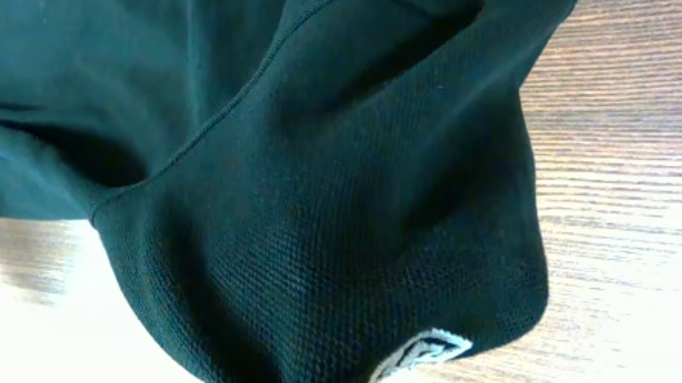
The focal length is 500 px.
(1) Between the surface at 110,337 and the surface at 279,382, which is nearer the lens?
Solution: surface at 279,382
(2) is the camera less than 10 centimeters away from the surface at 622,169
Solution: No.
(3) Now find how far the surface at 248,23 is from the surface at 622,169. Use cm. Number only.
Solution: 18.5
(4) Estimate the true distance between the surface at 110,337 and the surface at 279,382. Use cm. Number only.
Solution: 34.0
(5) If I'm looking through this camera, how far away is the surface at 111,39 (cm)? Number only.
Solution: 27.5
